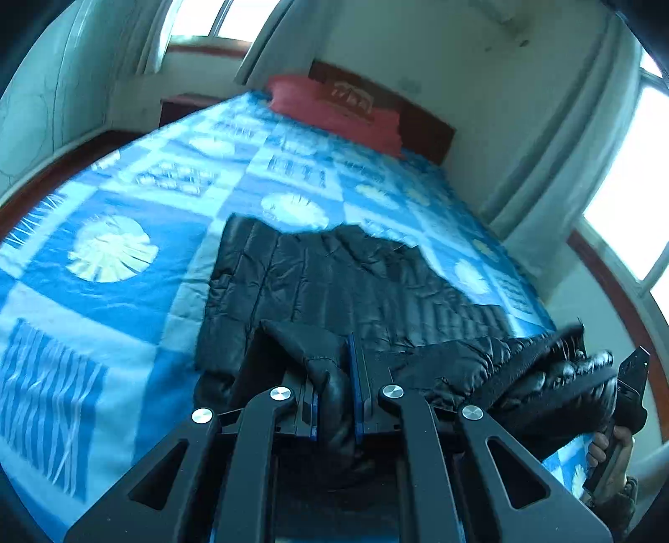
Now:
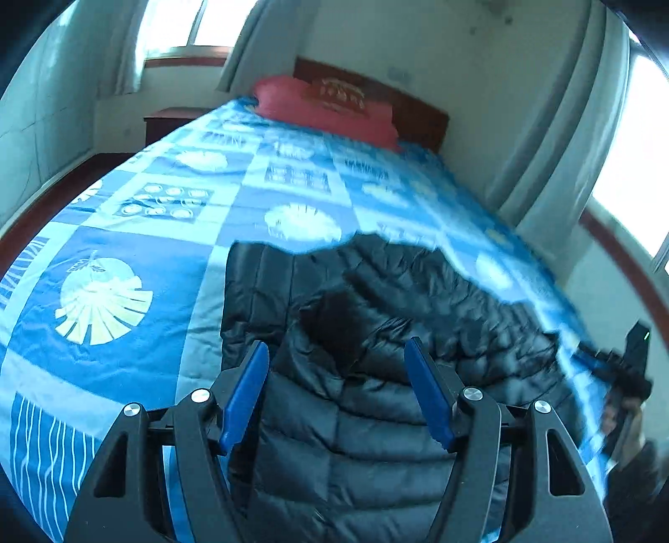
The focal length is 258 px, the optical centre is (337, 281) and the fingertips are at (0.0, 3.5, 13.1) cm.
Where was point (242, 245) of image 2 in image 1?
[237, 217]
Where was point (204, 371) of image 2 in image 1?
[191, 312]
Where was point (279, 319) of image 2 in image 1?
[258, 278]
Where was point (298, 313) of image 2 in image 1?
[274, 277]
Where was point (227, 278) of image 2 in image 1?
[221, 241]
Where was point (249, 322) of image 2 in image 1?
[234, 276]
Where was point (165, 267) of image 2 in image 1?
[170, 229]
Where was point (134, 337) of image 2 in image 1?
[137, 280]
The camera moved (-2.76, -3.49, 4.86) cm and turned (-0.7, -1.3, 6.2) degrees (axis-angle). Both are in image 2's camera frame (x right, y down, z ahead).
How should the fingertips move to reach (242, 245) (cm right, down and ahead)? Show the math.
Same point in image 1: (237, 217)
Lens distortion: too large to triangulate
Estimated depth ~ 26.9 cm
Right of the camera ~ -10.5 cm
Down from the camera ~ -4.0 cm
Offset = (right, down, depth) - fingertips = (-10.5, -4.0, 26.9) - (0.0, 3.5, 13.1) = (-10.5, -7.5, 13.8) cm
Between the fingers? no
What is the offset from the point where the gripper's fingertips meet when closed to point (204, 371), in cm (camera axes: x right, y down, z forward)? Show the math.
Same point in image 1: (191, 312)
Lens distortion: too large to triangulate
Estimated depth ~ 20.5 cm
Right of the camera ~ -12.3 cm
Down from the camera ~ 8.4 cm
Offset = (right, down, depth) - fingertips = (-12.3, 8.4, 20.5) - (0.0, 3.5, 13.1) = (-12.3, 4.9, 7.4) cm
Between the fingers? no
